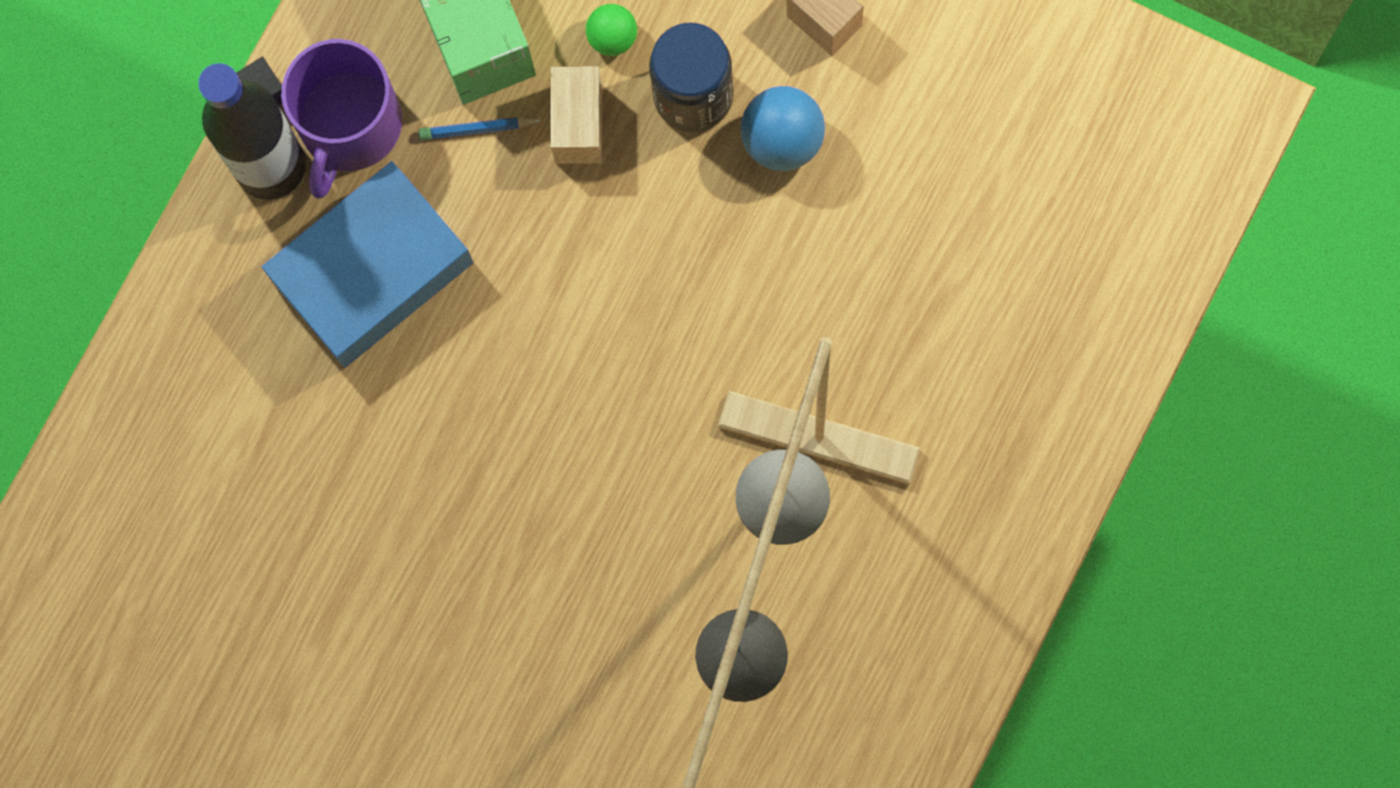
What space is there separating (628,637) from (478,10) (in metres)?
0.51

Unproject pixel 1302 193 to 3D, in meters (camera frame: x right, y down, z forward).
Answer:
(0.655, -0.218, 3.291)

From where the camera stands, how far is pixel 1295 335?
10.700ft

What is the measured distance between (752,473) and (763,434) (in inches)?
12.51

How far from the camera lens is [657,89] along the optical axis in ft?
7.88

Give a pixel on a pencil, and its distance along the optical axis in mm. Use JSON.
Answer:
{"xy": [474, 127], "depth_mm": 2476}

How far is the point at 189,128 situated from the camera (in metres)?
3.34

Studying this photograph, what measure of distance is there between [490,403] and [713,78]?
31.8cm

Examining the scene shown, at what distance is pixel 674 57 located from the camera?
238.7 centimetres

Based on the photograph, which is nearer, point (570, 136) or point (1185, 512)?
point (570, 136)

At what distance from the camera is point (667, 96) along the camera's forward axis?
2.40 meters

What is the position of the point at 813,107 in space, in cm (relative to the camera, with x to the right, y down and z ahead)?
(9.1, -22.9, 242.4)

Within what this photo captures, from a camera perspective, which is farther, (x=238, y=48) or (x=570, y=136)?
(x=238, y=48)

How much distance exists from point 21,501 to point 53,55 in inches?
41.17

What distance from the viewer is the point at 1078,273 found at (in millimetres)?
2449

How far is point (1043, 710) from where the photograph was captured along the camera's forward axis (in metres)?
3.19

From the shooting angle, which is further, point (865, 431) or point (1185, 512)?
point (1185, 512)

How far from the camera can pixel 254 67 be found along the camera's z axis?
8.093 ft

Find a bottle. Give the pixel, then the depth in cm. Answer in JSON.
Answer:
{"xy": [250, 134], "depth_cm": 232.5}
